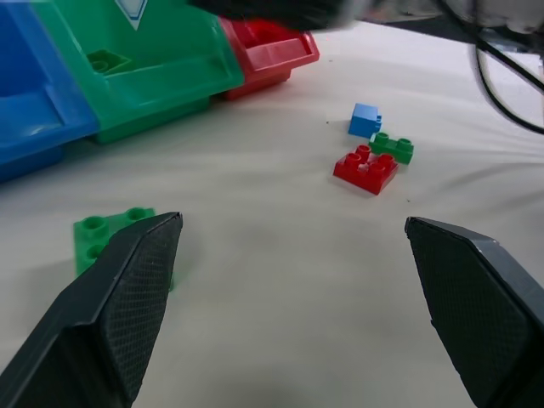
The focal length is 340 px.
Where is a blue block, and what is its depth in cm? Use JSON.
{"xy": [365, 123], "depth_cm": 26.7}
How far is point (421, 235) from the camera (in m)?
0.095
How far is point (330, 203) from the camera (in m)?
0.194
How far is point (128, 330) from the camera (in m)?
0.065
